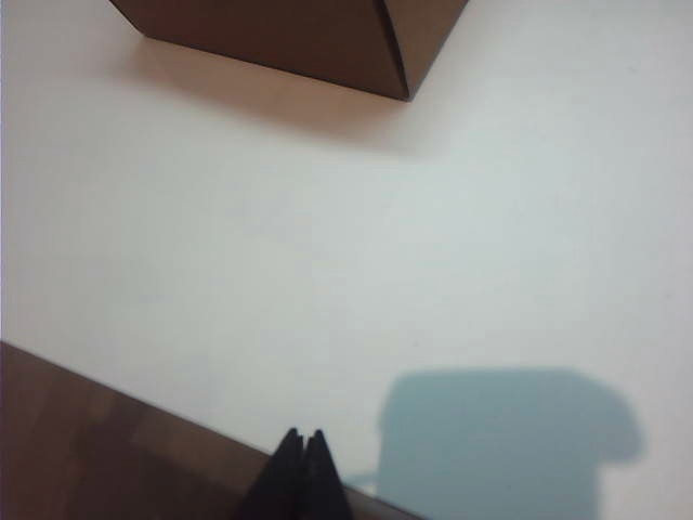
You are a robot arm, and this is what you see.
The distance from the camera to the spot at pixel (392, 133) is 23.1 cm.
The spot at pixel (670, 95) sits 19.4 cm from the camera.
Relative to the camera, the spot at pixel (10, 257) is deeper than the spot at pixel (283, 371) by 8.2 cm.
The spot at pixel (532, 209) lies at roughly 19.6 cm from the camera.
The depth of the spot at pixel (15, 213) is 30.0 cm.
